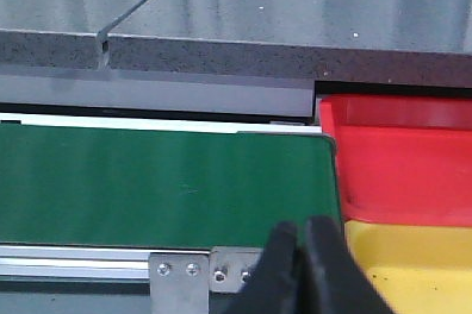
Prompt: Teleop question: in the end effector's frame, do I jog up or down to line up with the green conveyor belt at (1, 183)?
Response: down

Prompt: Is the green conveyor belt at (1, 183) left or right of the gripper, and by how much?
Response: left by 19.5 cm

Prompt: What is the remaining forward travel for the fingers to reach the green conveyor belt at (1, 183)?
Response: about 23.7 cm

